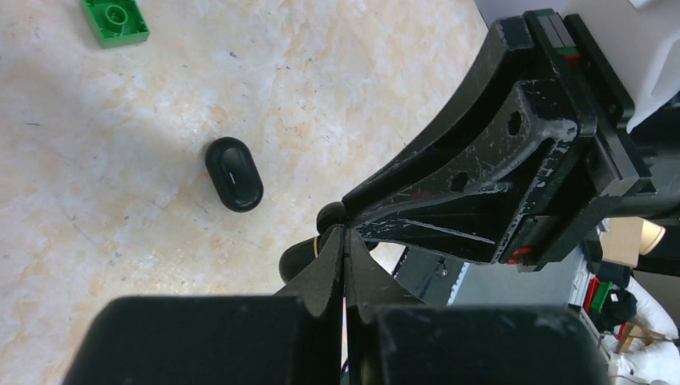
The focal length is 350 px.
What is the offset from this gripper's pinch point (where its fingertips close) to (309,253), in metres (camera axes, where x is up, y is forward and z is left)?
(-0.011, 0.023, 0.018)

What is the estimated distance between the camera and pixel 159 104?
0.278 meters

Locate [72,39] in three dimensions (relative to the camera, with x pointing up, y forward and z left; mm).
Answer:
(109, 244, 194)

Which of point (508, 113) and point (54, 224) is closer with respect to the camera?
point (508, 113)

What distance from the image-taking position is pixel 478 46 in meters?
0.552

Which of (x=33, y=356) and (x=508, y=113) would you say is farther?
(x=33, y=356)

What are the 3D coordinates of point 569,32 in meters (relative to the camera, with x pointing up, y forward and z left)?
(0.056, 0.119, -0.078)

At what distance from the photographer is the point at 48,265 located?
9.35 inches

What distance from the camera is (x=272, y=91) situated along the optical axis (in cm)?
33.8

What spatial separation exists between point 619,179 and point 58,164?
313 mm

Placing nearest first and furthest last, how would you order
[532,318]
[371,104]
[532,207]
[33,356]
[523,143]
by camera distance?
[532,318]
[523,143]
[532,207]
[33,356]
[371,104]

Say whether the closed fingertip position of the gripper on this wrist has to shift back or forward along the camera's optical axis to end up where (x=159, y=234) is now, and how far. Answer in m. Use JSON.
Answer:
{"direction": "forward", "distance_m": 0.131}

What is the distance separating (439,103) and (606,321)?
9.301 ft

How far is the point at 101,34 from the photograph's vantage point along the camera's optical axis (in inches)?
9.30

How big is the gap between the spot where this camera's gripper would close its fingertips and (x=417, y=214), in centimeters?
4.0

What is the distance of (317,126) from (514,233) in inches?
10.21

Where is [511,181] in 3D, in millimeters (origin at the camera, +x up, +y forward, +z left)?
(4, 129, -62)

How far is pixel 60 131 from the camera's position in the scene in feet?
0.789

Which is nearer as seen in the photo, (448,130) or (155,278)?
(448,130)

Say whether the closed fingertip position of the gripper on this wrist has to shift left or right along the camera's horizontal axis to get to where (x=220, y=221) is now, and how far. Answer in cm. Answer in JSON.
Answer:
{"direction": "left", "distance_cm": 11.1}

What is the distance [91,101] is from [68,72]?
2.3 cm

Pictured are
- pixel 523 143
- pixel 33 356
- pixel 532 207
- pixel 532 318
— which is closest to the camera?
pixel 532 318

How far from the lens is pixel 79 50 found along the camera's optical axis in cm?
24.6

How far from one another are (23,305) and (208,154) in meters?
0.159

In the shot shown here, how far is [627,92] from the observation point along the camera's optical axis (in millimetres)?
99

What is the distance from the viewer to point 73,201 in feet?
0.805

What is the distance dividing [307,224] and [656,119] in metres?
0.292
